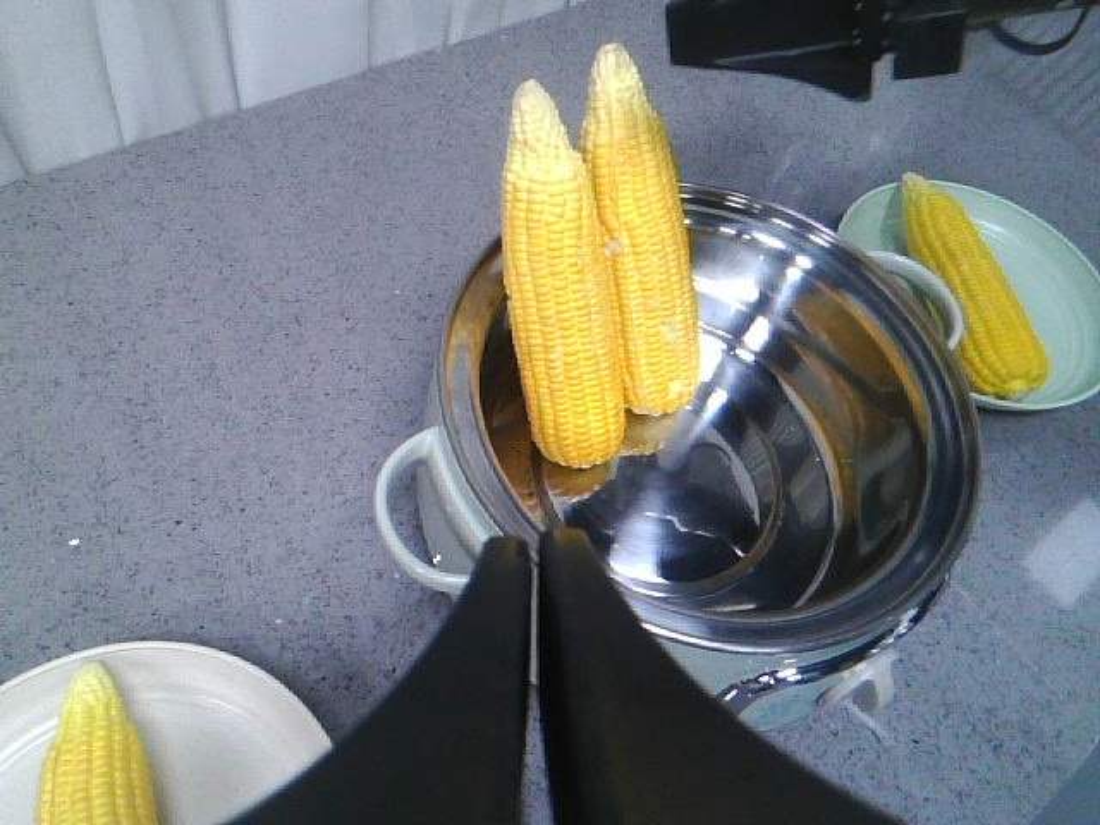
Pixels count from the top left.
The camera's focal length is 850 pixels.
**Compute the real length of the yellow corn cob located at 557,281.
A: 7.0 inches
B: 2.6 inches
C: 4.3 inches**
A: 7.0 inches

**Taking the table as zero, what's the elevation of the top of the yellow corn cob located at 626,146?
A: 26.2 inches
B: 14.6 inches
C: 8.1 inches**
C: 8.1 inches

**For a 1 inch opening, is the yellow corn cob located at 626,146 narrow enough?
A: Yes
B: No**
B: No

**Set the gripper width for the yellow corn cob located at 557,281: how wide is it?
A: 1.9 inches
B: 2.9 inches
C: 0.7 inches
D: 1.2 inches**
A: 1.9 inches

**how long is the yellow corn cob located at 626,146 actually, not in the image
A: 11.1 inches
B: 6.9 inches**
B: 6.9 inches

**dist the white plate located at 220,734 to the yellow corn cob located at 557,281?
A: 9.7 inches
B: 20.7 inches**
A: 9.7 inches

